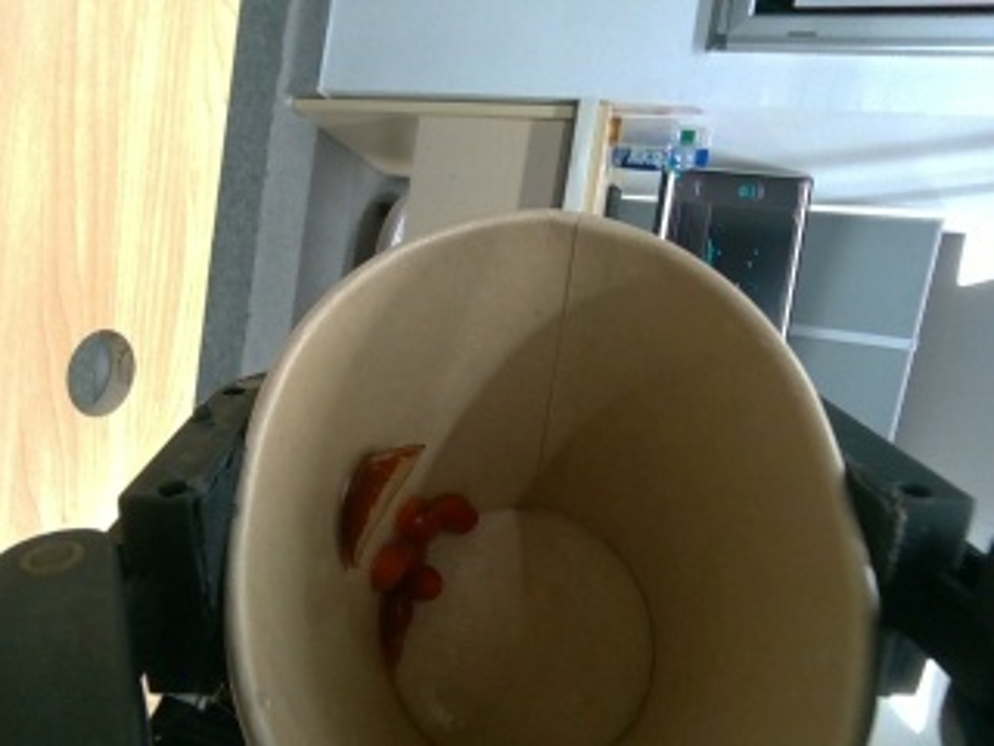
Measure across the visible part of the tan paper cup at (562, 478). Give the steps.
Actual span ≈ 6.7 cm
Opposite edges: (243, 478), (840, 478)
Span in the image = 840 − 243 = 597 px
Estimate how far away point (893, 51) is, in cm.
121.5
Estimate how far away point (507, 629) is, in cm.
12.9
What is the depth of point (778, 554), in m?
0.084
